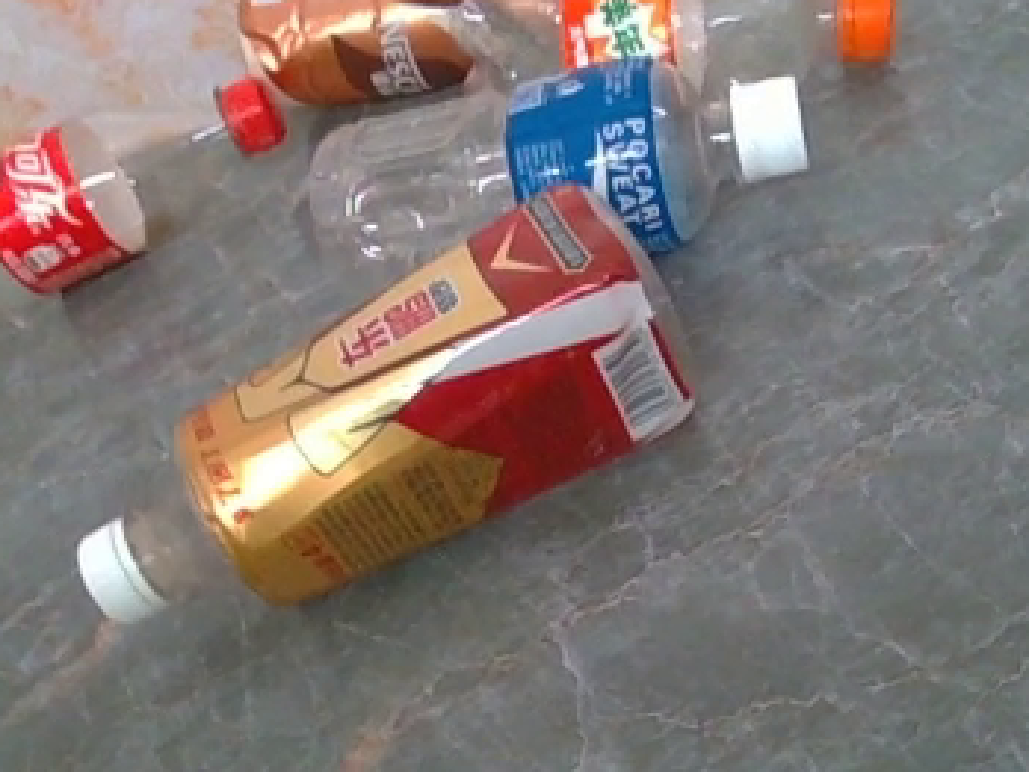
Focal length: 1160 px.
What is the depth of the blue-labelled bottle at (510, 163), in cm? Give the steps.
Physical span ≈ 16.0 cm
Endpoints: (310, 175), (806, 147)
Span in the image = √((806 - 310)² + (175 - 147)²) = 497 px
Depth = focal length × physical span / span in the image = 1160 × 16.0 / 497 = 37.3 cm
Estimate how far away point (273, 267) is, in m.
0.469
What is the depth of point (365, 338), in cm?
32.0
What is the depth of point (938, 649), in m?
0.278
